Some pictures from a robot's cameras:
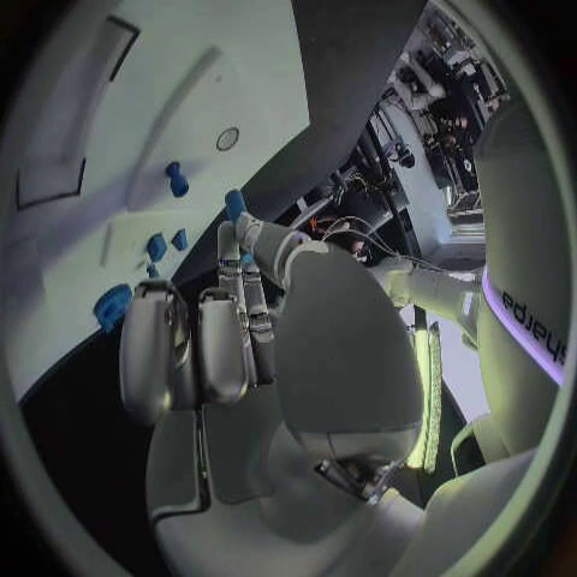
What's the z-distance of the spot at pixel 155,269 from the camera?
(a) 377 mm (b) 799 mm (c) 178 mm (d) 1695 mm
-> (c) 178 mm
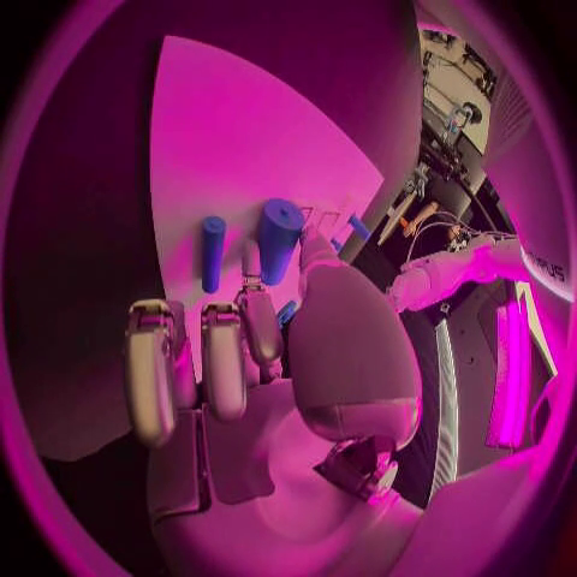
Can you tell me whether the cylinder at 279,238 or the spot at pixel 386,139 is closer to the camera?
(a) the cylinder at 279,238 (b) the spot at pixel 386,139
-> (a) the cylinder at 279,238
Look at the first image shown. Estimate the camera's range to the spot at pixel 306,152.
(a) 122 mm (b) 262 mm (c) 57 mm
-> (b) 262 mm
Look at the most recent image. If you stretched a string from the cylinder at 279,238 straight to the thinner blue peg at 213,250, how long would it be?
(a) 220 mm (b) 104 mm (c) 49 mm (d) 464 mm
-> (c) 49 mm
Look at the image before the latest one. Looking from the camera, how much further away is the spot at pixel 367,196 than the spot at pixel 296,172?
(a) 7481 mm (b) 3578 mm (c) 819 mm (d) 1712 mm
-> (c) 819 mm
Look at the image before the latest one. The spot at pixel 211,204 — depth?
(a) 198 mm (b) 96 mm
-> (a) 198 mm
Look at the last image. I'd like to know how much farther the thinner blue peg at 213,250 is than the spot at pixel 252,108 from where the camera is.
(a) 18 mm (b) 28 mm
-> (b) 28 mm
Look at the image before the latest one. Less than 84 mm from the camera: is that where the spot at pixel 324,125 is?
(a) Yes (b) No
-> (b) No
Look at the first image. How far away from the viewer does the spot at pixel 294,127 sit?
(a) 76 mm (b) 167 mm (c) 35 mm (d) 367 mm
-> (b) 167 mm
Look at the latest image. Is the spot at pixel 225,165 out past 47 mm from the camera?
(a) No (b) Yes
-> (b) Yes
